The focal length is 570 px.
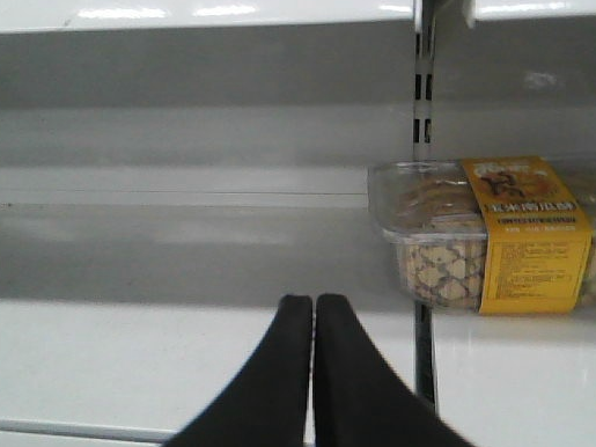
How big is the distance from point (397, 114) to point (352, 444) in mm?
571

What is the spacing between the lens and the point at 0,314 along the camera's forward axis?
1.807ft

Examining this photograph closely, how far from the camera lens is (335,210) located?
2.202ft

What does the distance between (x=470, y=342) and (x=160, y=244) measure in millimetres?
354

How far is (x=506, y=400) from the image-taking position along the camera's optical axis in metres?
0.392

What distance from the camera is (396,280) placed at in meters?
0.535

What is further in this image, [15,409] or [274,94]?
[274,94]

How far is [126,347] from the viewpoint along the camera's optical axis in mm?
486

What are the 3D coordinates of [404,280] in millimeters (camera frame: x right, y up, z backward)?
(89, -48, -476)

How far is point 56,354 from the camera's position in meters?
0.489

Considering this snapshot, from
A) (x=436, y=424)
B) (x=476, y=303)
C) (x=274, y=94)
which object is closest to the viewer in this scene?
(x=436, y=424)

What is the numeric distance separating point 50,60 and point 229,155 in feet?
0.764

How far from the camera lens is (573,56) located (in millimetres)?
548

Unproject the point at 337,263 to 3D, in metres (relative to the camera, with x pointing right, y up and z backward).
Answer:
(0.040, -0.040, -0.571)

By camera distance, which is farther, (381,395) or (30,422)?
(30,422)

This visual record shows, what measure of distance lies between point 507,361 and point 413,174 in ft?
0.622

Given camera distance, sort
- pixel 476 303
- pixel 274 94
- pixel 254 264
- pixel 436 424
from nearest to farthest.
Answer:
1. pixel 436 424
2. pixel 476 303
3. pixel 254 264
4. pixel 274 94

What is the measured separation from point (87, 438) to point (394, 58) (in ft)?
1.438

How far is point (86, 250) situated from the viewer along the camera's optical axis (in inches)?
25.41

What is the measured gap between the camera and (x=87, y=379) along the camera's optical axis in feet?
1.501

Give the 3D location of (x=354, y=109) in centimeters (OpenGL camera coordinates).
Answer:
(6.2, 12.5, -61.9)

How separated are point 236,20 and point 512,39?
399 mm

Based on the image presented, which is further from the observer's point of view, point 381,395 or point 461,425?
point 461,425
